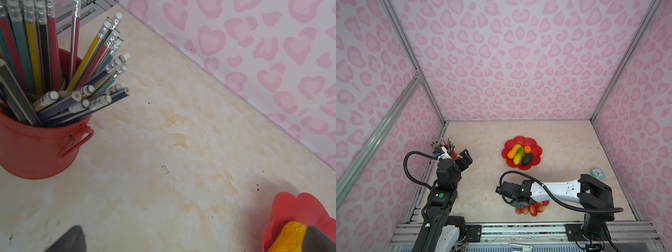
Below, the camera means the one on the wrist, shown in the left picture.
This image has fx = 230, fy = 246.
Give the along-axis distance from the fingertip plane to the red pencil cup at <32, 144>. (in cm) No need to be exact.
12 cm.

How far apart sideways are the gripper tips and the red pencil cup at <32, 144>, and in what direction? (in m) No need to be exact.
Left 0.15 m.

